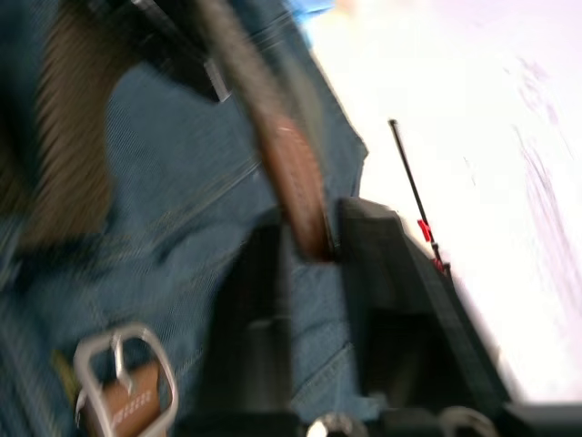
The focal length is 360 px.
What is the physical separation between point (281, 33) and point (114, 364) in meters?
0.368

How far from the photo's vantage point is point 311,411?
0.243 meters

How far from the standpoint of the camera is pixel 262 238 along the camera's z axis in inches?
3.22

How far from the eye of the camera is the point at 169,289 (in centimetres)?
18.1

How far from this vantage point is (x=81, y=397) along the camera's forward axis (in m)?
0.134

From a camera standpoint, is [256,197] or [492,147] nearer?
[256,197]

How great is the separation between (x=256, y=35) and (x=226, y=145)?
0.468 feet

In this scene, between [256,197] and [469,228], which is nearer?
[256,197]

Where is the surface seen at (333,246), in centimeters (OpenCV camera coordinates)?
(1.0, 0.9, 8.8)

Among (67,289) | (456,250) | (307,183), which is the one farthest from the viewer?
(456,250)

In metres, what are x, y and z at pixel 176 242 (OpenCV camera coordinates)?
(-0.064, 0.017, 0.194)

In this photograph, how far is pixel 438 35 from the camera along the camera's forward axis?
24.82 inches

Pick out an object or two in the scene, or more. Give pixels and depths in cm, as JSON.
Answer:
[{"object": "buckle", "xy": [123, 378], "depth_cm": 14.8}]

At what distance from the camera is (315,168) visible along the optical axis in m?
0.093

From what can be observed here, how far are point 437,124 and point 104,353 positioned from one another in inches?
25.48

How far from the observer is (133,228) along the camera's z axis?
0.175 metres

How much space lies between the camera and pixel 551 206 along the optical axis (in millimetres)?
578

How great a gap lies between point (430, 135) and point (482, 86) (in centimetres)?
11.4
